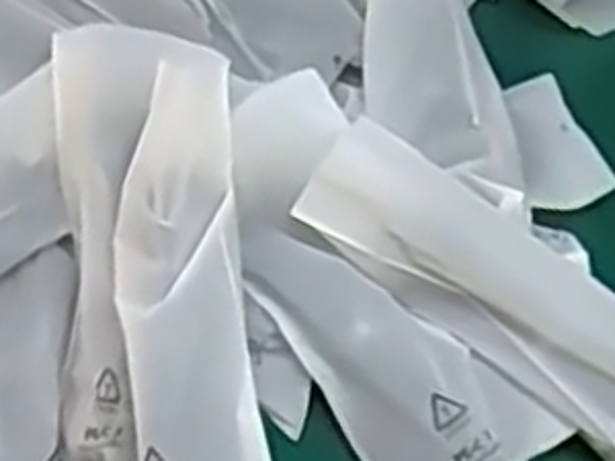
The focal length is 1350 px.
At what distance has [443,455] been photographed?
411 mm

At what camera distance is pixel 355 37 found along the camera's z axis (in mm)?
478

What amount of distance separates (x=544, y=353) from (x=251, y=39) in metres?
0.161

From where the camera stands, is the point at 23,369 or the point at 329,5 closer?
the point at 23,369

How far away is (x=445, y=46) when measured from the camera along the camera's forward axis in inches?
18.53

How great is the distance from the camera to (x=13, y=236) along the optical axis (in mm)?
446

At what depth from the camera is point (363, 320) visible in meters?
0.419

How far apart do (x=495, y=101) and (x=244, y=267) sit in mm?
109

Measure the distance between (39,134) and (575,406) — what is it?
0.643 feet

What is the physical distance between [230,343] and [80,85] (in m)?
0.109

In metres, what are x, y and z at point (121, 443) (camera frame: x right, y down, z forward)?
(-0.057, 0.065, 0.409)

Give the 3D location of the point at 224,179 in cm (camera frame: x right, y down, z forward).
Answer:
(-2.6, -1.6, 41.5)

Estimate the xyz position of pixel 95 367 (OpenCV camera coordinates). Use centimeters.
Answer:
(-6.5, 4.2, 41.4)

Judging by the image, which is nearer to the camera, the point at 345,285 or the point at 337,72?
the point at 345,285

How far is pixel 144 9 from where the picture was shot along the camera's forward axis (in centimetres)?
47.7

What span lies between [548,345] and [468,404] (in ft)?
0.102

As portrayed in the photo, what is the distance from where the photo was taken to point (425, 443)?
1.356 feet

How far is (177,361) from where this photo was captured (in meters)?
0.397

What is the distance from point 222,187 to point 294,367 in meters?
0.068

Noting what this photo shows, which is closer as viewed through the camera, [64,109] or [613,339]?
[613,339]

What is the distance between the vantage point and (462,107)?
459 mm
